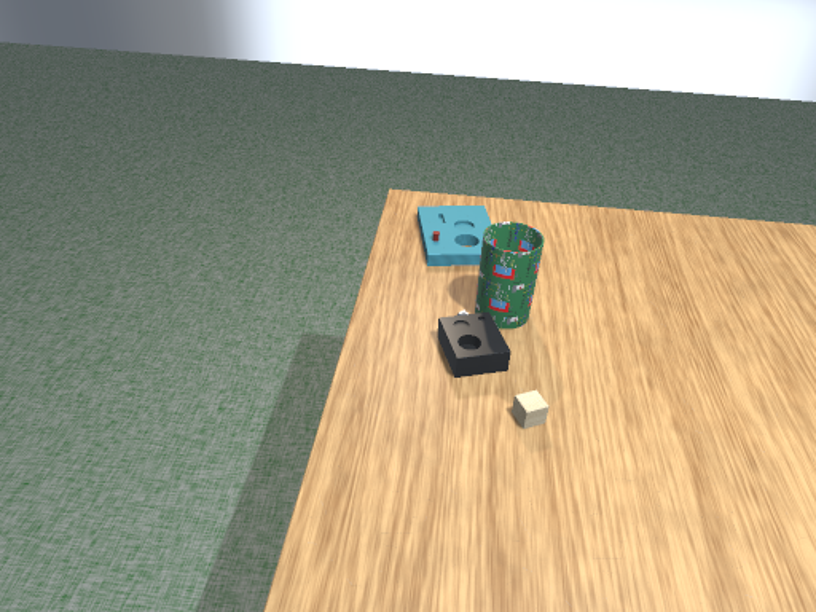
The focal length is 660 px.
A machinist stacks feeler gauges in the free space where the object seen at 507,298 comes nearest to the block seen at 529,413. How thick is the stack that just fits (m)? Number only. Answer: 0.181
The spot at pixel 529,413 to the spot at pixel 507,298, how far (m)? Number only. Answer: 0.226
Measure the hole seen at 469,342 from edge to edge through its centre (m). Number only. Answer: 0.037
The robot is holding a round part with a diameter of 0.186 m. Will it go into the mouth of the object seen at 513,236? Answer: No
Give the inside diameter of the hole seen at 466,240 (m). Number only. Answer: 0.049
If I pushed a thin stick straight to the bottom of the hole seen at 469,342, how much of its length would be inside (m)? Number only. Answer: 0.020
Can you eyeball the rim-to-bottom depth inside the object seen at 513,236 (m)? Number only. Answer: 0.151
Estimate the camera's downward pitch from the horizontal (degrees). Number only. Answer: 36
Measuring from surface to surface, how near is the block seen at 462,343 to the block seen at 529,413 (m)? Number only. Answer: 0.081
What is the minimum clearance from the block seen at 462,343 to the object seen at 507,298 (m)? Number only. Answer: 0.013
